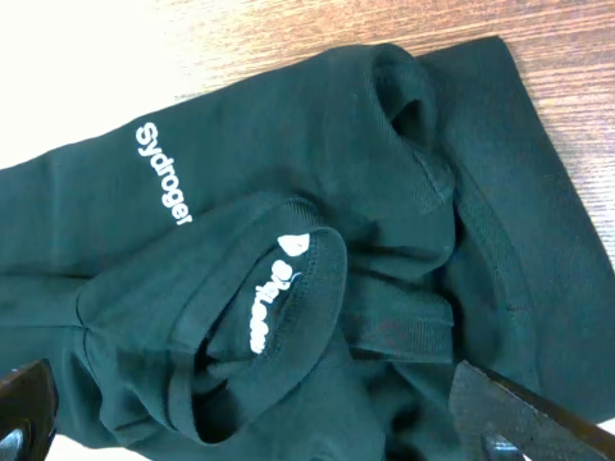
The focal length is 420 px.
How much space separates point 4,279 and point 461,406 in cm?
26.3

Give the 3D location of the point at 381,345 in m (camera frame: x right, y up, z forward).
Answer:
(0.031, -0.049, 0.182)

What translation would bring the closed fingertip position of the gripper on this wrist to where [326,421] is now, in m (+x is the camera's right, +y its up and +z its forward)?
(0.018, -0.050, 0.090)

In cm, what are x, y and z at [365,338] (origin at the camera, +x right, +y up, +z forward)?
(2.4, -4.7, 18.3)

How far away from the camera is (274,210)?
0.185 m

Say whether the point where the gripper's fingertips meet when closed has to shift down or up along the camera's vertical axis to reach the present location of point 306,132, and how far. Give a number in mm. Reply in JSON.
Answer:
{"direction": "up", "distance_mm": 80}

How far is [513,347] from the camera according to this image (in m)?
0.178

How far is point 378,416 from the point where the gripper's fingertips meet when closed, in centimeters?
11.6

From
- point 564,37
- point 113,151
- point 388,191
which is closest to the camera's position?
point 388,191

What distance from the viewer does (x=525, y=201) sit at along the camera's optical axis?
0.596 ft

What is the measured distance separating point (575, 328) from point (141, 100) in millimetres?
245

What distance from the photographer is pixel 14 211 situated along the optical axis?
0.795ft

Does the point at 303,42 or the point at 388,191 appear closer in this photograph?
the point at 388,191

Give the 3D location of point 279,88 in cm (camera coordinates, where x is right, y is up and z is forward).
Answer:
(-1.4, 6.8, 19.8)

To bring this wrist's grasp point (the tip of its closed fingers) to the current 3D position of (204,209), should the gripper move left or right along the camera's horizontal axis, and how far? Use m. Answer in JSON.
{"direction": "left", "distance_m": 0.043}

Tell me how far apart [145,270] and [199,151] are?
0.220 ft

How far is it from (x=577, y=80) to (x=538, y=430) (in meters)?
0.183

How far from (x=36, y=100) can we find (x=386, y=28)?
0.718 feet

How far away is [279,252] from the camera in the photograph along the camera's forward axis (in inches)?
7.16

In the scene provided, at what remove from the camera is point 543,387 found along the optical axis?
18.0 cm

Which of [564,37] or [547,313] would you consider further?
[564,37]

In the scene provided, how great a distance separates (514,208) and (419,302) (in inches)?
2.17

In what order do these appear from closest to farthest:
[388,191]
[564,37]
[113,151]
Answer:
1. [388,191]
2. [564,37]
3. [113,151]

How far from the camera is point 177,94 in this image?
0.766ft

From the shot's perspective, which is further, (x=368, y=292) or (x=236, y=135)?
(x=236, y=135)

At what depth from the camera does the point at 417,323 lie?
18.1 centimetres

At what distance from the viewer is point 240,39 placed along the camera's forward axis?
227 mm
